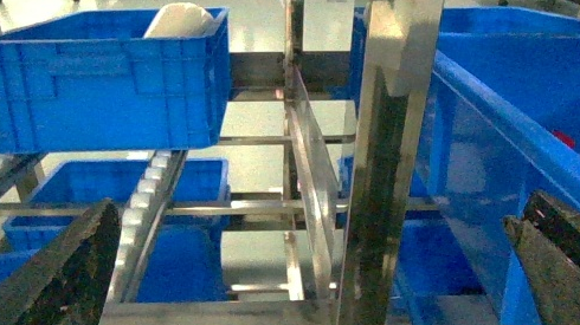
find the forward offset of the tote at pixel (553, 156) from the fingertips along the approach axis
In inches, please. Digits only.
6.0
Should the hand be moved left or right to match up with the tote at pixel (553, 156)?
right
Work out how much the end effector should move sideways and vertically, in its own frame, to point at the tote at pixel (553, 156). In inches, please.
right: 6.0; down: 3.8
